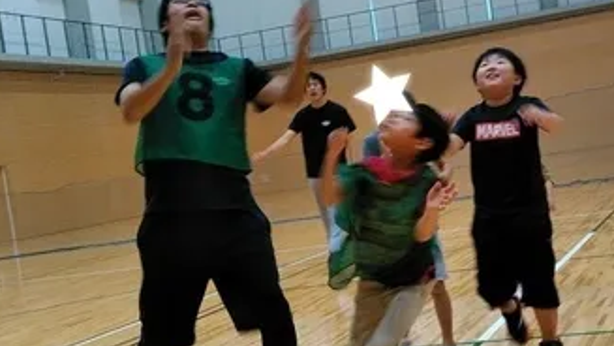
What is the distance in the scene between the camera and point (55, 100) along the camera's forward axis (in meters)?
22.6

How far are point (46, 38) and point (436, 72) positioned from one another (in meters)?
9.47

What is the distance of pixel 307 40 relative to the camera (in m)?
3.29

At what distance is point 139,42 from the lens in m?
26.1

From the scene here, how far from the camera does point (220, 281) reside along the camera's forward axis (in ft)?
12.0

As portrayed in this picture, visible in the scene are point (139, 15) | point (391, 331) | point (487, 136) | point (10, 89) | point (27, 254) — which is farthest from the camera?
point (139, 15)

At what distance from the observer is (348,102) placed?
25732 millimetres

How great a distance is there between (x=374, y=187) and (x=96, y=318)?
17.2 ft

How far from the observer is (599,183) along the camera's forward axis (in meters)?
16.4

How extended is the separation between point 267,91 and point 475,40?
20.7 meters

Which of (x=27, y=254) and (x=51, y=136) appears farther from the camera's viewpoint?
(x=51, y=136)

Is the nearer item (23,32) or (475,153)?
(475,153)

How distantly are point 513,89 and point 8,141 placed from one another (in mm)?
18659

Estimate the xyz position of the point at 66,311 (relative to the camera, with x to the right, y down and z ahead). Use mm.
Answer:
(-2201, 1284, 9047)

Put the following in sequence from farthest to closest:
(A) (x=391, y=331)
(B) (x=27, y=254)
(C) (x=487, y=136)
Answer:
(B) (x=27, y=254) → (C) (x=487, y=136) → (A) (x=391, y=331)

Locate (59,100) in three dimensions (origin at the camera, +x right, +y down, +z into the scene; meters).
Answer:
(-5.68, -1.68, 22.71)

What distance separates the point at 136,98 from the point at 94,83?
68.7ft

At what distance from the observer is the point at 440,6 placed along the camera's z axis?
2484 centimetres

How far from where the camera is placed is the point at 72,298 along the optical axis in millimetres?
10045

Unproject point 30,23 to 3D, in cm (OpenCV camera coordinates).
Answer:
(-624, -342, 2251)

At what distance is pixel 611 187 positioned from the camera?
1504 cm

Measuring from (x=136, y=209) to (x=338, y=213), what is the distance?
21798mm
